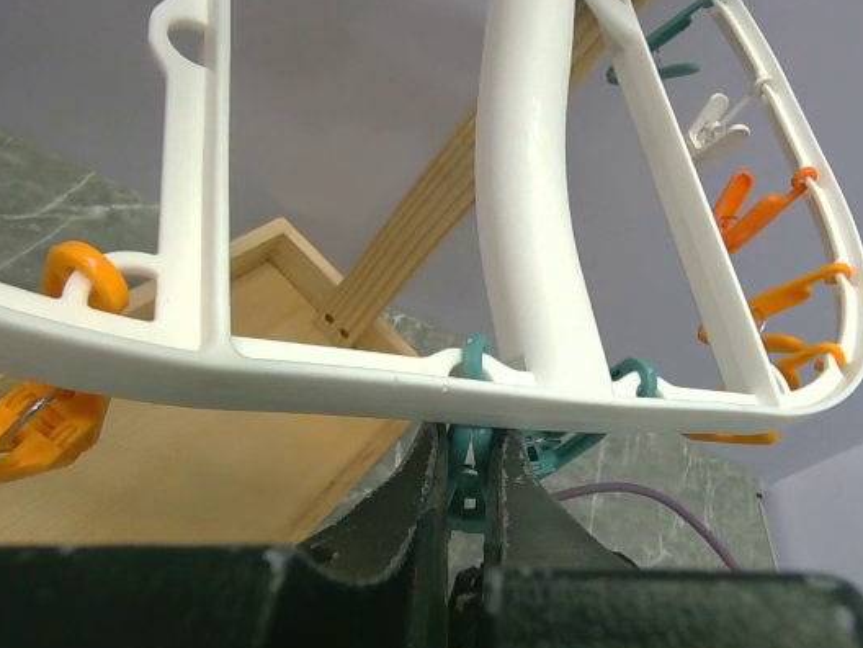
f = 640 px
Input: From fingertips to the orange clothespin at pixel column 40, row 427, what's the distance?
Options: 39.4 centimeters | 18.3 centimeters | 8.5 centimeters | 84.8 centimeters
Output: 8.5 centimeters
